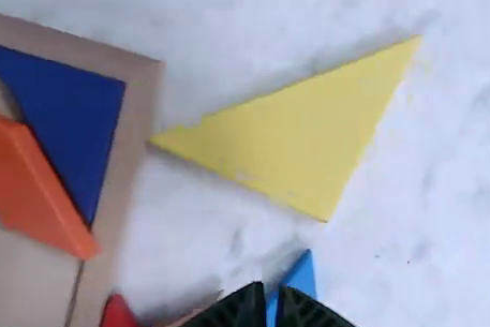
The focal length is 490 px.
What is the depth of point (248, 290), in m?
0.129
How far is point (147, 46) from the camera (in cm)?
17.1
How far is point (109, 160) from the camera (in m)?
0.168
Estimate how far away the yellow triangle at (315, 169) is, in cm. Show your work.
Physical span ≈ 4.7 cm
Edge pixels: (284, 87), (332, 214)
Span in the image = √((332 - 284)² + (214 - 87)²) = 136 px
Depth = focal length · physical span / span in the image = 490 · 4.7 / 136 = 16.9 cm
